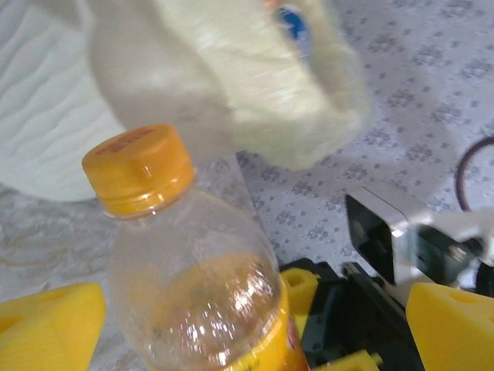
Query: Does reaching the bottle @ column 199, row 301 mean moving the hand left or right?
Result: left
